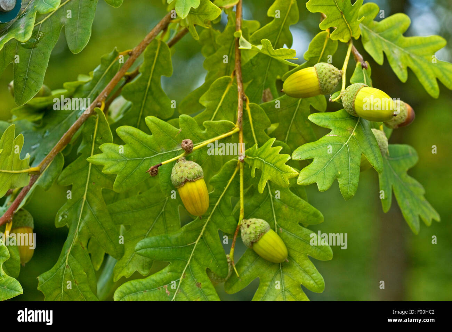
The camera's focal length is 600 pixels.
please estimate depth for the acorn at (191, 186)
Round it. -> Somewhere near 29 cm.
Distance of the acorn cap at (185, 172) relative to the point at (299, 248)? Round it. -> Somewhere around 7 cm.
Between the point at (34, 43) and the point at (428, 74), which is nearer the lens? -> Pretty sure it's the point at (34, 43).
